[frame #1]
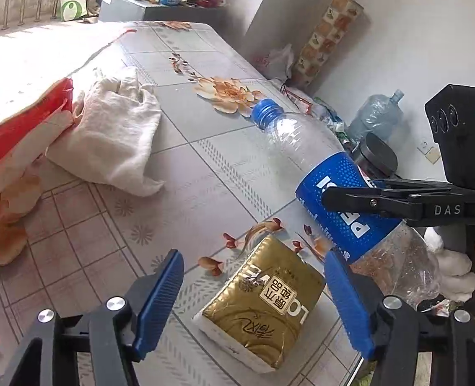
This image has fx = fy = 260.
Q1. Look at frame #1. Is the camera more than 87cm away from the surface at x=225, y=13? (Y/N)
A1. Y

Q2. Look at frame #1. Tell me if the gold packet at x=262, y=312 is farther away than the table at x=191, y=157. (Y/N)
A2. N

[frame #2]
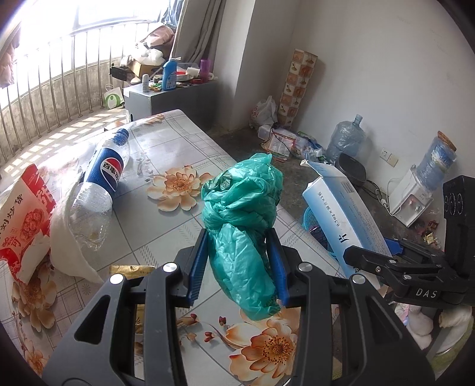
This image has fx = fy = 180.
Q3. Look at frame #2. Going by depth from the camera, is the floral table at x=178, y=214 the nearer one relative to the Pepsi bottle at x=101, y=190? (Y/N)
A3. N

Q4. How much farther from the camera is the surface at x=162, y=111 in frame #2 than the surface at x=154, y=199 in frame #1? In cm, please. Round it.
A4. 72cm

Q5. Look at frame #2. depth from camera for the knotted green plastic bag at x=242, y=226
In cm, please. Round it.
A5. 10cm

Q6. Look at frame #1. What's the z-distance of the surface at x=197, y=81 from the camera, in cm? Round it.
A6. 32cm

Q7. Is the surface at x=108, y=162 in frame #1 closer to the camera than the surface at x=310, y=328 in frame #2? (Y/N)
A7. N

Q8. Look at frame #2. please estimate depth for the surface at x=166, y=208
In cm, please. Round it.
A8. 25cm

